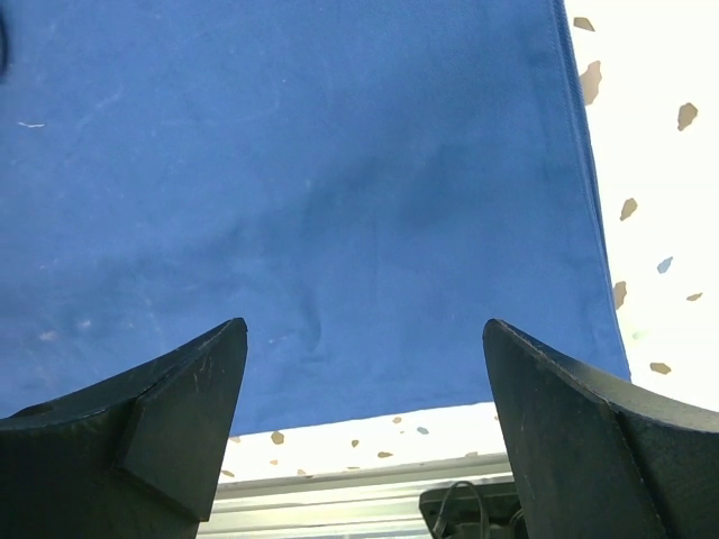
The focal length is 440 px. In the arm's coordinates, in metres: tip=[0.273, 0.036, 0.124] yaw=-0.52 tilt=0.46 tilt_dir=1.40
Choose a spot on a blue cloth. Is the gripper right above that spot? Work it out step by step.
Blue cloth: pixel (357, 176)
Spot straight below the gripper: (398, 226)
Offset right in the picture ~ -0.023 m
Offset up in the picture ~ 0.027 m
Picture right, in the arm's axes = (cos(yaw), sin(yaw)) = (cos(-0.52), sin(-0.52)) = (0.868, -0.497)
Picture up, in the arm's axes = (-sin(yaw), cos(yaw)) = (0.497, 0.868)
Move = offset right * picture right + offset up * picture up = -0.023 * (0.868, -0.497) + 0.027 * (0.497, 0.868) = (-0.007, 0.035) m
New position = tip + move = (0.273, 0.036) + (-0.007, 0.035) = (0.266, 0.071) m
Distance to move = sqrt((-0.007)**2 + 0.035**2) = 0.036 m
Lined up (within 0.02 m)? 0.036 >= 0.02, so no
